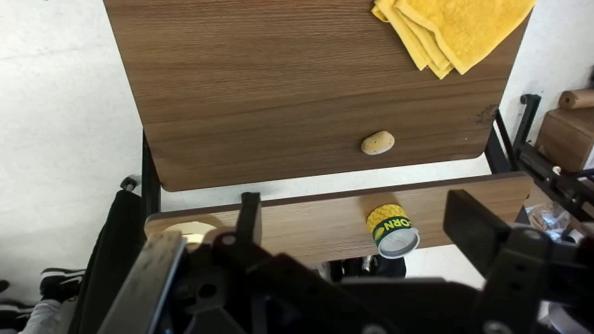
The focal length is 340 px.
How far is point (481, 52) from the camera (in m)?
0.56
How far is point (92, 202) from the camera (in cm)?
145.6
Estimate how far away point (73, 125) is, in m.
1.26
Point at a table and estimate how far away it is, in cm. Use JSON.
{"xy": [278, 93], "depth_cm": 55.7}
